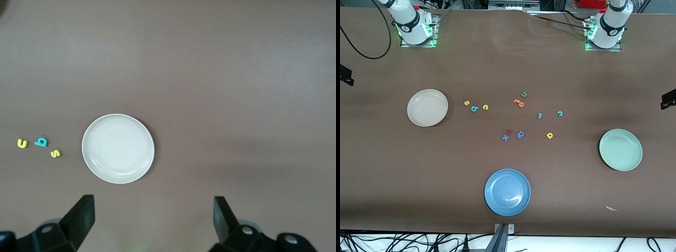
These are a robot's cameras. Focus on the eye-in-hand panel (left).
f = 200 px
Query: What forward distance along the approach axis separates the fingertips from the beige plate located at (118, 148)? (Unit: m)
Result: 0.411 m from the fingertips.
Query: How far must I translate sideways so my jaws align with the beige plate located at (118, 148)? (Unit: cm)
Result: My estimate is 13.0 cm left.
